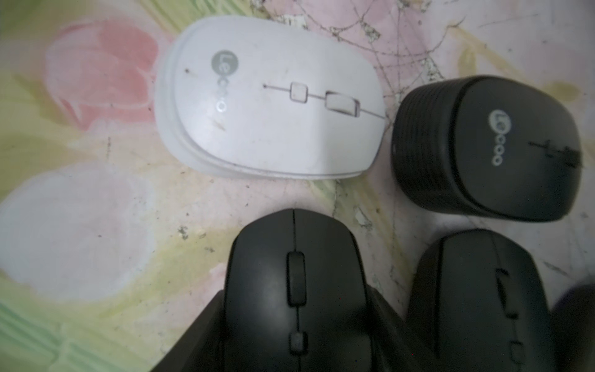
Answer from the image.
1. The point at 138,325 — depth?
9.5 cm
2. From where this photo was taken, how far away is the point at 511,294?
8.7 cm
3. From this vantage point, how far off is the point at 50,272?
9.2 cm
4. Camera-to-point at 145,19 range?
10.1 cm
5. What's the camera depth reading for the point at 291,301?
7.4 cm
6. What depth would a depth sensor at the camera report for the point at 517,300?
8.7 cm
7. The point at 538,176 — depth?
8.5 cm
